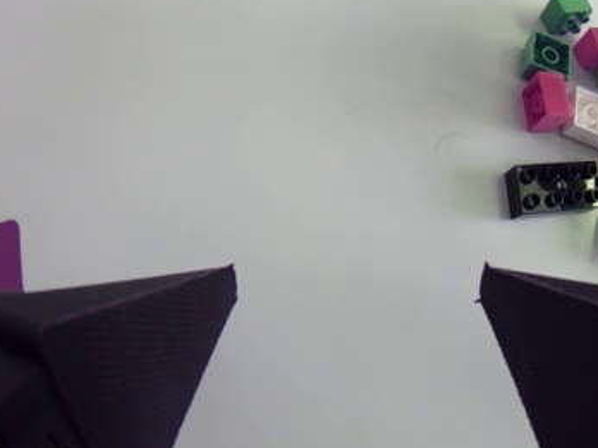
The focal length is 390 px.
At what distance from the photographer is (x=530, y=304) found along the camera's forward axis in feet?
0.252

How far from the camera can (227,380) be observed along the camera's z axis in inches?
9.17

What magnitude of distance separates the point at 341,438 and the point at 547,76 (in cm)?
26.3

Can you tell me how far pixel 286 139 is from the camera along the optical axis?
248 mm

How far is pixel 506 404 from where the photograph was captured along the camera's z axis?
0.204 meters

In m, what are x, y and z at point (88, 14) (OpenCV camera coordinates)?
(-0.213, -0.190, 0.298)

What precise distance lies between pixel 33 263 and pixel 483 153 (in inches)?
13.80

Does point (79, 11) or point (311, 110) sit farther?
point (79, 11)

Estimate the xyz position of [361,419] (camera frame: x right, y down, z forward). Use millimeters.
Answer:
(34, 121, 217)

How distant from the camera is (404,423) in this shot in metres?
0.213

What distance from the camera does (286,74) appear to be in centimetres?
25.5

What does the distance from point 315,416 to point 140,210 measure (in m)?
0.176

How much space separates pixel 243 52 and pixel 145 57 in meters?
0.086

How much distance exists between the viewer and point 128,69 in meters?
0.278

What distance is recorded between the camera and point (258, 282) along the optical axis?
0.238 m

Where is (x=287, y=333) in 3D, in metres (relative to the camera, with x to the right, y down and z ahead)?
(-0.008, 0.067, 0.231)

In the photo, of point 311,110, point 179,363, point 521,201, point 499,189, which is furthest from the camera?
point 311,110

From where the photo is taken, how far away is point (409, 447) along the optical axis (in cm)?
21.0

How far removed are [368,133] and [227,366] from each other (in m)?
0.173

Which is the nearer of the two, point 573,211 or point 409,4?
point 573,211

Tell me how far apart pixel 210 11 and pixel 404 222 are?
221mm

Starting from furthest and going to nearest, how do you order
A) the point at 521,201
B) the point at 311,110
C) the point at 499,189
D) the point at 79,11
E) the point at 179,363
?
the point at 79,11 > the point at 311,110 > the point at 499,189 > the point at 521,201 > the point at 179,363

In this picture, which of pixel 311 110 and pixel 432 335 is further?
pixel 311 110
